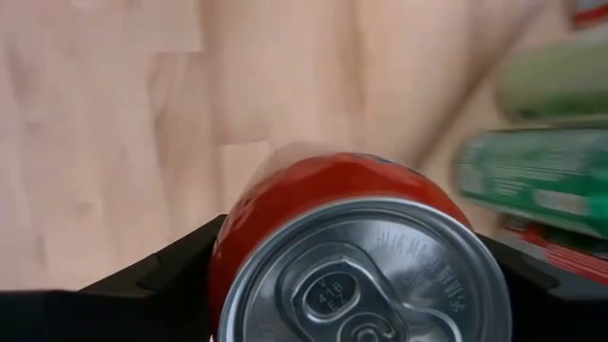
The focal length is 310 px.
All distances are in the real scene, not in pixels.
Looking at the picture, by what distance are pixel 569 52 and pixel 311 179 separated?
24.0 cm

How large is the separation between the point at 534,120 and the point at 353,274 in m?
0.261

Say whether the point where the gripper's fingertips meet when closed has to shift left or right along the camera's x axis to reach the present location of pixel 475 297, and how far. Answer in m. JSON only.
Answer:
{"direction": "right", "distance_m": 0.028}

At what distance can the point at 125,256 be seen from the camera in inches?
9.92

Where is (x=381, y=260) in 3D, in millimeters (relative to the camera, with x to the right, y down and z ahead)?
(17, 18, 65)

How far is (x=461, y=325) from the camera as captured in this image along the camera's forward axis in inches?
2.69

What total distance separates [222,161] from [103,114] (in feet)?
0.322

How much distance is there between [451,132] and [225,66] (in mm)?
200

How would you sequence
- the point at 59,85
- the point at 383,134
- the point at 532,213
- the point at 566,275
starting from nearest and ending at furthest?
1. the point at 566,275
2. the point at 532,213
3. the point at 59,85
4. the point at 383,134

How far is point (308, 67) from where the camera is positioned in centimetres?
27.1

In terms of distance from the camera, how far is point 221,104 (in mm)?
258

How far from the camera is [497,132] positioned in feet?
0.788

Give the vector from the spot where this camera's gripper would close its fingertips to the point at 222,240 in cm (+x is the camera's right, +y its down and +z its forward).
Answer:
(-3.0, -0.2, -3.4)

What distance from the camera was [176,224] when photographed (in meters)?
0.258

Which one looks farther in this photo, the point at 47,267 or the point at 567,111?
the point at 47,267

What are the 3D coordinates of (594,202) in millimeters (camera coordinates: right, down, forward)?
(151, 15, 158)

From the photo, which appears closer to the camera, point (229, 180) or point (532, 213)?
point (532, 213)

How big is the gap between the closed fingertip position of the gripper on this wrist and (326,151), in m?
0.176

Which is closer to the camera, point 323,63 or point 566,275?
point 566,275

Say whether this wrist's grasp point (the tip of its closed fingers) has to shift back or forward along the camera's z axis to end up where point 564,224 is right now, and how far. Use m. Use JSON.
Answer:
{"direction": "forward", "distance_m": 0.074}

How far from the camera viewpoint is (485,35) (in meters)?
0.305

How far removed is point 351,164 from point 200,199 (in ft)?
0.693

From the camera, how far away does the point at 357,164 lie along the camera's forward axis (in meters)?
0.075

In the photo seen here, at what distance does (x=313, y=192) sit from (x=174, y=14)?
24.3 centimetres

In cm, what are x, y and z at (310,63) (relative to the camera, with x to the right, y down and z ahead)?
(0.7, -9.7, 27.0)

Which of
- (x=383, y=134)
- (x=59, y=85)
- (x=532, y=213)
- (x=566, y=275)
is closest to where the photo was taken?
(x=566, y=275)

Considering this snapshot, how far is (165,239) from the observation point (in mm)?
258
